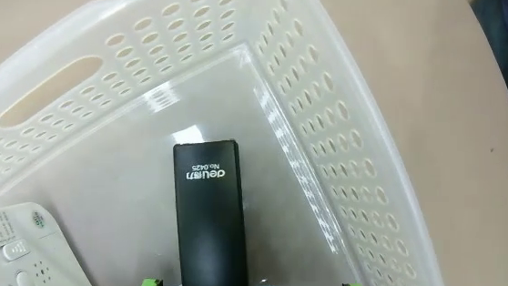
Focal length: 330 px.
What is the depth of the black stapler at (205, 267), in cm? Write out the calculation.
Physical size ~ 3.0 cm
Opposite edges: (180, 269), (247, 264)
Size in the image = sqrt((247 - 180)**2 + (269 - 264)**2) = 67 px
Distance from the camera = focal length * physical size / size in the image = 330 * 3.0 / 67 = 14.8 cm
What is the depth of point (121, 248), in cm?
17.9
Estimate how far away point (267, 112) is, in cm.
17.8
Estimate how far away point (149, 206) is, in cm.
17.8
